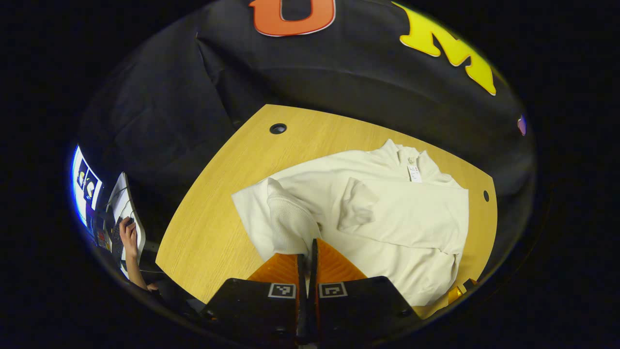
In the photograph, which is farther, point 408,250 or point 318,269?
point 408,250

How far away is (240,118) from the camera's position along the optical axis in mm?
657

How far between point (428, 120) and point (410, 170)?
0.175 m

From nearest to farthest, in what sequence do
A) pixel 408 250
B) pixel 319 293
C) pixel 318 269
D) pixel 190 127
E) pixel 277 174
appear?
pixel 319 293 → pixel 318 269 → pixel 408 250 → pixel 277 174 → pixel 190 127

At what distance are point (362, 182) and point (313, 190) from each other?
10.5cm

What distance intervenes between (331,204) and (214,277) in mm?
316

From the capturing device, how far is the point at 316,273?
89 millimetres

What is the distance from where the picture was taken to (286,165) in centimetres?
36.9

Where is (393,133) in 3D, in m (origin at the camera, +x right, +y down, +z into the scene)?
(0.257, -0.158, 0.404)

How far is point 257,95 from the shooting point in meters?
0.493

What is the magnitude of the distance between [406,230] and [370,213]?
0.093 metres

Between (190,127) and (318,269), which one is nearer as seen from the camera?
(318,269)

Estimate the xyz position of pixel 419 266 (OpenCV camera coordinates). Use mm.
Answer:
(223, 201, 203)

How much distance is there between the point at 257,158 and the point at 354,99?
1.050 ft

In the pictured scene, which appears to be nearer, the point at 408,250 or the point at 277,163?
the point at 408,250

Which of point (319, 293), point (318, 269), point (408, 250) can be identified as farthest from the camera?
point (408, 250)

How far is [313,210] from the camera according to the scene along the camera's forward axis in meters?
0.282

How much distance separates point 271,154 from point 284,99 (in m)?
0.253

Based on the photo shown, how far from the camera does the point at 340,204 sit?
292 millimetres

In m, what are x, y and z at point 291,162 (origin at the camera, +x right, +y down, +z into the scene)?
(-0.043, -0.046, 0.374)

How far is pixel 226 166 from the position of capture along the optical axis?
0.373m

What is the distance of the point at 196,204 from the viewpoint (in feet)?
1.023

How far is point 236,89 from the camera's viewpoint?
49.5cm
